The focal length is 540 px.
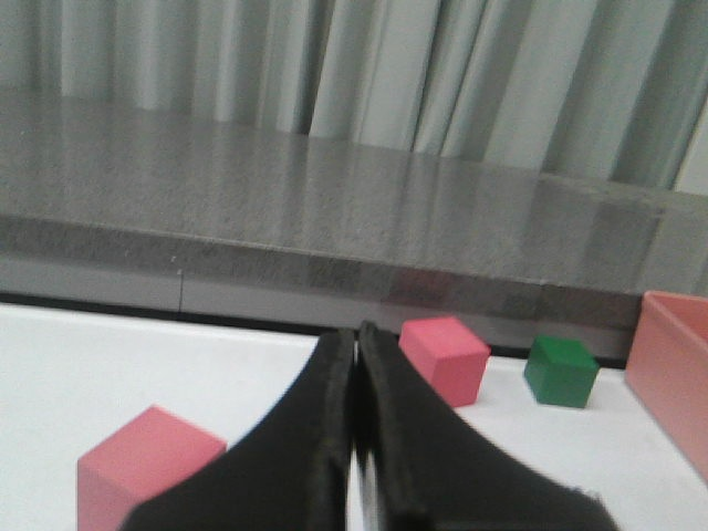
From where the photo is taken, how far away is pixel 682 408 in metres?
0.506

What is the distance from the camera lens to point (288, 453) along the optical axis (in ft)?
0.234

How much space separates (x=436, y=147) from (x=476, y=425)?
0.783 m

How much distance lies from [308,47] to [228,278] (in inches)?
27.25

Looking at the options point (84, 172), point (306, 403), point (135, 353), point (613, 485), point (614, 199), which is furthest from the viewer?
point (614, 199)

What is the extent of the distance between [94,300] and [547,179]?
2.926ft

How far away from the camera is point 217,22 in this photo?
108.3cm

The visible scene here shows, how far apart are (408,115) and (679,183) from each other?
64.8 cm

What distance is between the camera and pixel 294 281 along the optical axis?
563 millimetres

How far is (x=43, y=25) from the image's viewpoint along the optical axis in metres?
1.073

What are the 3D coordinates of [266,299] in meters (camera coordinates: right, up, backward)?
(-0.095, -0.062, -0.579)

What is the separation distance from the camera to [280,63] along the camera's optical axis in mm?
1119

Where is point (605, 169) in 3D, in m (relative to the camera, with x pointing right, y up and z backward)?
(0.565, 0.161, -1.231)

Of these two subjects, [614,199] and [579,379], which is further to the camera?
[614,199]

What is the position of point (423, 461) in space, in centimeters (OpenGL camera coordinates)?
(0.9, -2.8, -6.8)

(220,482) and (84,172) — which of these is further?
(84,172)

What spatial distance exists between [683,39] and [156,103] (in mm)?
1106

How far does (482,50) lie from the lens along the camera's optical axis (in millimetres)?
1104

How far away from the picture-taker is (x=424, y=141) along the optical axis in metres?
1.173

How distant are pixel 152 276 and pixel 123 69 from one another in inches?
28.64

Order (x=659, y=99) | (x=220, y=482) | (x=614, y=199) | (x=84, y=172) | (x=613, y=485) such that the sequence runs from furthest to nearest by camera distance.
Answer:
(x=659, y=99), (x=614, y=199), (x=84, y=172), (x=613, y=485), (x=220, y=482)

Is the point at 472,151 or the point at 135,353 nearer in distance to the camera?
the point at 135,353

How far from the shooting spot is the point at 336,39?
3.563ft
